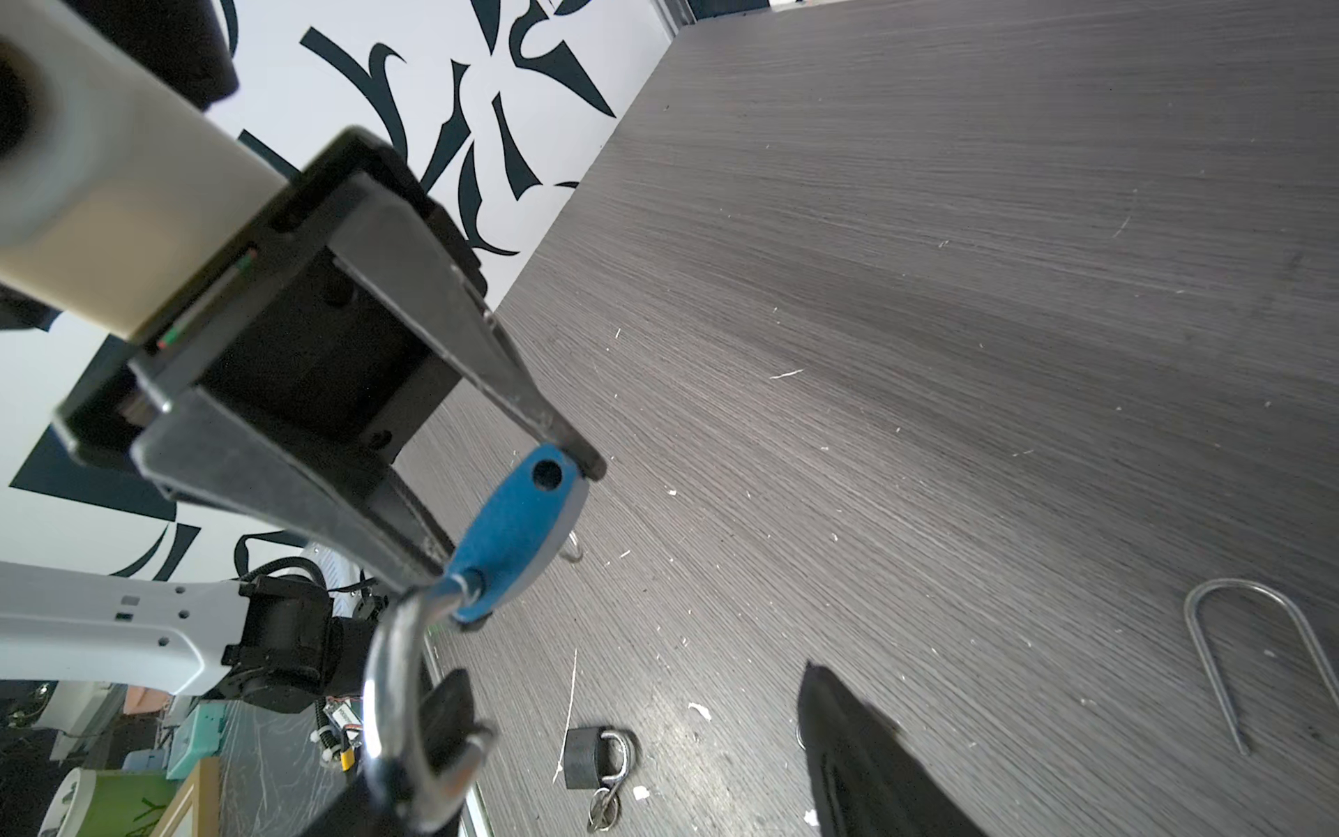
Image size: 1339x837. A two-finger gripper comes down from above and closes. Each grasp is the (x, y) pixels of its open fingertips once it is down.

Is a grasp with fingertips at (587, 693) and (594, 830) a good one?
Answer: Yes

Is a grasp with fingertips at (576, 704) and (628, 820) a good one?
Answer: No

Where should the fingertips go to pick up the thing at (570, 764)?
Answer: [[598, 690], [602, 833]]

